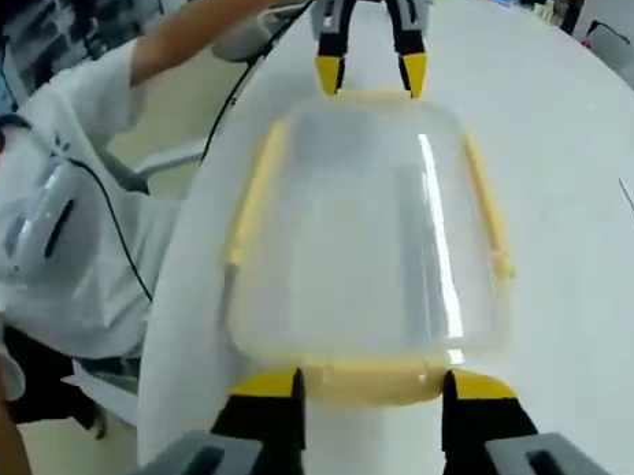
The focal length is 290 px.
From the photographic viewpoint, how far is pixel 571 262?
191 millimetres

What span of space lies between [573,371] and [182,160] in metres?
0.737

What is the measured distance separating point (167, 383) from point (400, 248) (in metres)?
0.219

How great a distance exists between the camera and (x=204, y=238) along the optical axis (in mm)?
251

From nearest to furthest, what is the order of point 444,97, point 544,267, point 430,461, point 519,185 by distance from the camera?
point 430,461 → point 544,267 → point 519,185 → point 444,97

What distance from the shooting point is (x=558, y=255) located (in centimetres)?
19.7

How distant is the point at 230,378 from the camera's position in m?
0.184

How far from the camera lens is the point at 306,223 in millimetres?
244

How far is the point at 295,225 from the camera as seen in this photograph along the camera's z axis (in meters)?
0.244

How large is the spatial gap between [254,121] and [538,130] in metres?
0.386

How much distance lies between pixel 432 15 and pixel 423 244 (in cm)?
78.7

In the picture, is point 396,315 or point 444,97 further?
point 444,97

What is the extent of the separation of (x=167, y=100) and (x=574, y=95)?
2.622 meters

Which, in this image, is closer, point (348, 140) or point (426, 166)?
point (426, 166)

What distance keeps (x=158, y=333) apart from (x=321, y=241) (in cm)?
16.1

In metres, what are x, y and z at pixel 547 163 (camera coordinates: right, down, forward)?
(0.272, -0.095, 0.258)

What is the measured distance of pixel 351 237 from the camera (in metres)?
0.233

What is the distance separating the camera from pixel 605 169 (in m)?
0.248

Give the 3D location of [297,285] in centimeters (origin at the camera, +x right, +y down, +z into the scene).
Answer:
(-1.5, 3.6, 21.6)

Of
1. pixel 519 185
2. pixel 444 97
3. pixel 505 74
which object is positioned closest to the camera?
pixel 519 185

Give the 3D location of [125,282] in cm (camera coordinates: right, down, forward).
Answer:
(-32.5, 6.9, 39.9)

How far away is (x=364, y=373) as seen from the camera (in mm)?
114
